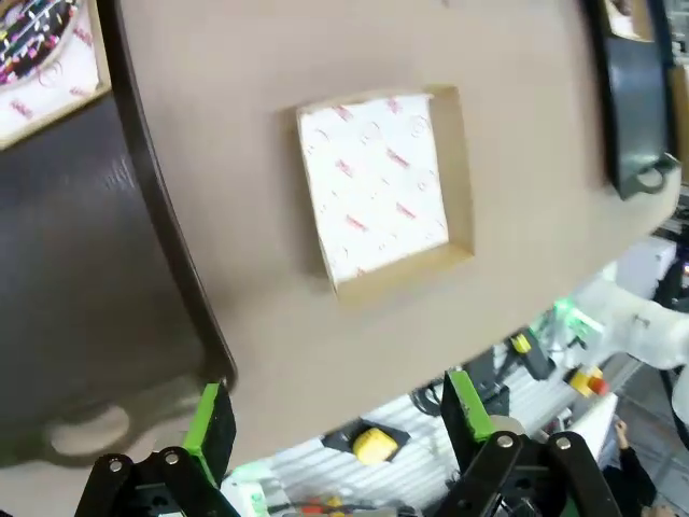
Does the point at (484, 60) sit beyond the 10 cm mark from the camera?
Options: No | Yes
Yes
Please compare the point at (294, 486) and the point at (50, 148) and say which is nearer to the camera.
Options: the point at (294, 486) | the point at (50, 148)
the point at (50, 148)
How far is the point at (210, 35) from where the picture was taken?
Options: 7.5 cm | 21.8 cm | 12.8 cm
21.8 cm
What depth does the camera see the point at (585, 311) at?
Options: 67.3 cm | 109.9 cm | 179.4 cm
67.3 cm
